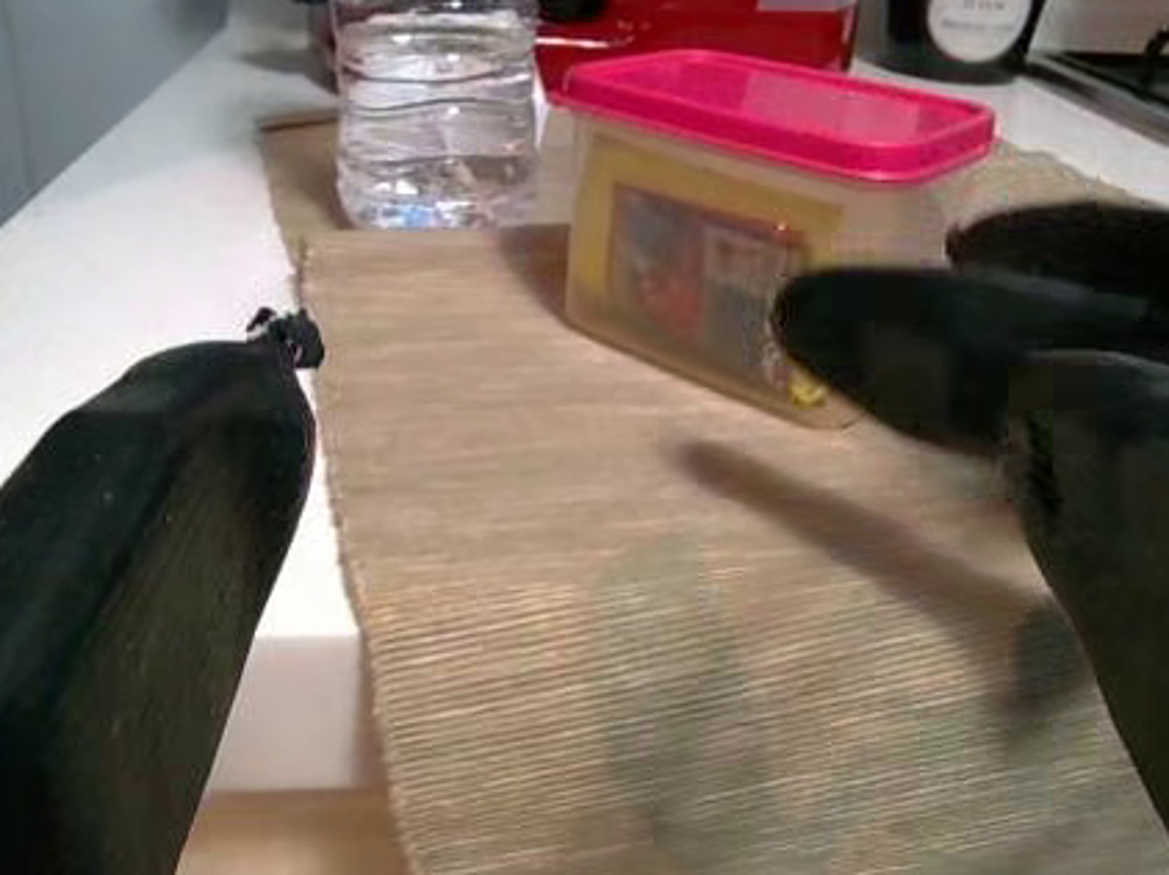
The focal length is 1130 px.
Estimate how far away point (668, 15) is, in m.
0.497
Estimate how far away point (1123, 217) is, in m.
0.196
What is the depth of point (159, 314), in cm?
28.4
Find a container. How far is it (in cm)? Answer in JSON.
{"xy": [735, 173], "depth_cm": 23.8}
